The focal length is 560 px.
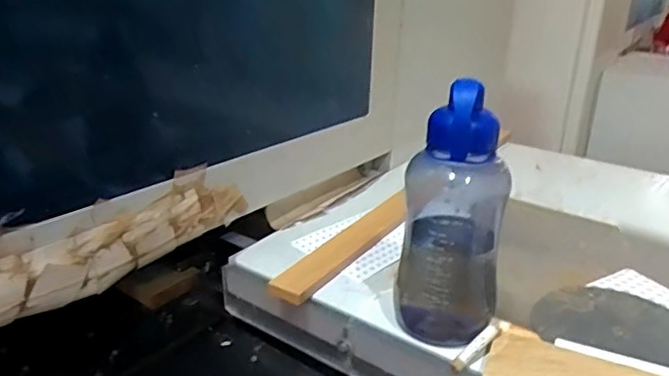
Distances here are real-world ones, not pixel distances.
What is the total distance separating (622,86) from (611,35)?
0.50 m

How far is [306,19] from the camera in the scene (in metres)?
0.93

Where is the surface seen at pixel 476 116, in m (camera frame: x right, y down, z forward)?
(0.125, -0.063, 0.490)

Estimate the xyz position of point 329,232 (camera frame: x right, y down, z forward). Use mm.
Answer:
(-7, 63, 790)

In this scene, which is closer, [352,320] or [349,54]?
[352,320]

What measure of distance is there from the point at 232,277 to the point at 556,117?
138.0 cm

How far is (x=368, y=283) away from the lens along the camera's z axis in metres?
0.68

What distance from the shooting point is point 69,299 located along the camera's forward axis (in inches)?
21.69

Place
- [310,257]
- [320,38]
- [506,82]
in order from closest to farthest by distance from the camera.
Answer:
[310,257] → [320,38] → [506,82]

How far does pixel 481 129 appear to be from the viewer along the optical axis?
0.49 meters

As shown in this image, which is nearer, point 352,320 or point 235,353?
point 352,320

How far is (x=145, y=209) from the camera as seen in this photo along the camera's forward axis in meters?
0.60

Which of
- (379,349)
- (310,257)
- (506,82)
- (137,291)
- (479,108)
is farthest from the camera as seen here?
(506,82)

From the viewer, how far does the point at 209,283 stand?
0.82 meters

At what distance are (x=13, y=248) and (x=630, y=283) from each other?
0.68 m

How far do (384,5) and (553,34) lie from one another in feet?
3.34

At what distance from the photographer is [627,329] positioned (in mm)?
602

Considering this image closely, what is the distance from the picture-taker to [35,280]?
0.51 metres

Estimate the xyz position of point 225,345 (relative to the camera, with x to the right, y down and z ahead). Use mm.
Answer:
(-145, 209, 737)

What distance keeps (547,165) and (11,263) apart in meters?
0.87

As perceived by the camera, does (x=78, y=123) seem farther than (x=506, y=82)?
No

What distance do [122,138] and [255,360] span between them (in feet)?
2.10

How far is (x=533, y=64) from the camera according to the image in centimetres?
166.4
